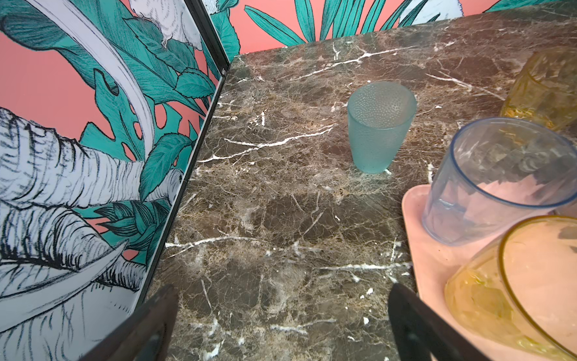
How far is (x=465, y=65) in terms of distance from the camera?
423 mm

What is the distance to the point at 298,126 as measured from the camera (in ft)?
1.442

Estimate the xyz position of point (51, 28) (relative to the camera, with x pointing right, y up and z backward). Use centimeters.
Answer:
(-30.0, 17.9, -25.6)

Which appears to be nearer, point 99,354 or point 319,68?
point 99,354

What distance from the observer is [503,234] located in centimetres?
16.2

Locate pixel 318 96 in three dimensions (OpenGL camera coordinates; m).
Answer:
(0.064, 0.170, -0.468)

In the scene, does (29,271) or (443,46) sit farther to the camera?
(443,46)

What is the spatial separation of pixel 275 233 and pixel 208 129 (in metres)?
0.321

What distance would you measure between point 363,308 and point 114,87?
473mm

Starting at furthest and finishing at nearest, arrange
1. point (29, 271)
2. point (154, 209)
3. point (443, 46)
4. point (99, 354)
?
point (443, 46) > point (154, 209) > point (29, 271) > point (99, 354)

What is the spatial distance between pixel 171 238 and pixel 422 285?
0.378m

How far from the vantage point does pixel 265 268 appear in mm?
323

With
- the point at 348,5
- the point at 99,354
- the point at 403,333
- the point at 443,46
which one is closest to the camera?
the point at 99,354

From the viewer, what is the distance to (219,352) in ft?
0.940

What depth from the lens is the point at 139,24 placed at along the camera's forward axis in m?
0.381

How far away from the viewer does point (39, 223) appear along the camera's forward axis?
254 mm

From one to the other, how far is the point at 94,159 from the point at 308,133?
1.143 feet

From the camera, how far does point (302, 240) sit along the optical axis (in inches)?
13.06

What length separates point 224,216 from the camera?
377 mm

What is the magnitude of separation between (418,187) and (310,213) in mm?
159

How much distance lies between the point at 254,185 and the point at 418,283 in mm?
271

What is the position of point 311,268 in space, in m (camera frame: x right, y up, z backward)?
(0.031, -0.113, -0.311)

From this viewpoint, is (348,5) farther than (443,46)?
Yes
